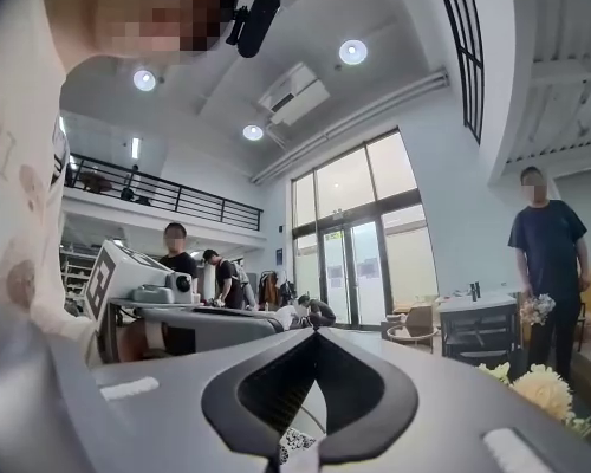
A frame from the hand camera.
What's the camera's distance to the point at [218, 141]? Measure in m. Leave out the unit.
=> 5.244
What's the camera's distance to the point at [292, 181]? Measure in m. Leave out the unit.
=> 5.767
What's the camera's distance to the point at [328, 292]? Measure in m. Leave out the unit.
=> 4.117
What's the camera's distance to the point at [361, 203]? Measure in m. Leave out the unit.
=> 3.862
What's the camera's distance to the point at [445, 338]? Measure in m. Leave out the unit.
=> 1.139
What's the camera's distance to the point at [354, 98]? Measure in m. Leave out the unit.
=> 3.785
